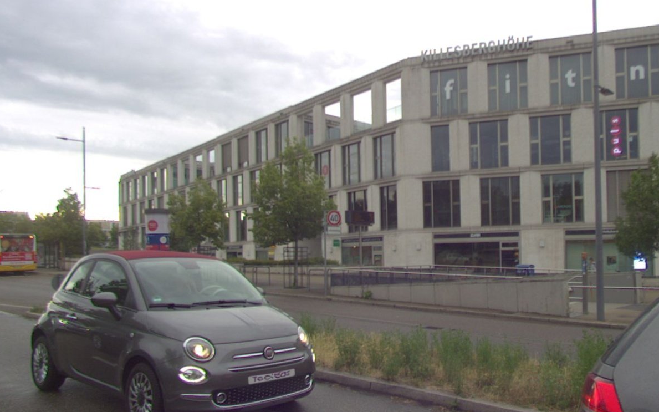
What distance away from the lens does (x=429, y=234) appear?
39.5 m

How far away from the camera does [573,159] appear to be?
35995 mm

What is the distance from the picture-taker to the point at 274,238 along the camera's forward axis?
24346 millimetres

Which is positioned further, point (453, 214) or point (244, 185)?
point (244, 185)

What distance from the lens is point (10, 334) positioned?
1121 cm

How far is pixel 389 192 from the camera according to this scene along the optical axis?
43.1 m

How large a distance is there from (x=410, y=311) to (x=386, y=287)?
2024 mm

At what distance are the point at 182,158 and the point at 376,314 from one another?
65.5 metres

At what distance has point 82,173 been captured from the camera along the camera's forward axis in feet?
137

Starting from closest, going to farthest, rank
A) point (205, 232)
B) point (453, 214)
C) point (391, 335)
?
point (391, 335)
point (205, 232)
point (453, 214)

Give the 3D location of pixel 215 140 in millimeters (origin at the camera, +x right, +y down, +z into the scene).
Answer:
(-13479, -7653, 69225)

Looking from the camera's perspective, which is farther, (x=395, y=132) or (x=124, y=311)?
(x=395, y=132)

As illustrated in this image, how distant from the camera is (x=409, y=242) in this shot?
40.0m

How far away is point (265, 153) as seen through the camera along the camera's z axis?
5886 cm

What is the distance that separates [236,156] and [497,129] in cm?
3379

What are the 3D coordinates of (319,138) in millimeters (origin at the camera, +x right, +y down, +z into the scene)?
(-767, -5777, 50202)

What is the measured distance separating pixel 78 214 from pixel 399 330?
4104 centimetres

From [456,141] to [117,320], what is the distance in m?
36.4

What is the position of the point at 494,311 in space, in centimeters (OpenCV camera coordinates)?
(488, 301, 1579)

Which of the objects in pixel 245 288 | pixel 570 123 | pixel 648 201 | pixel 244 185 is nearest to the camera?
pixel 245 288

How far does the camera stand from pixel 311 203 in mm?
23980

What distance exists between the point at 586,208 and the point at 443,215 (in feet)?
32.1

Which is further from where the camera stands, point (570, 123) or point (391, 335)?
point (570, 123)
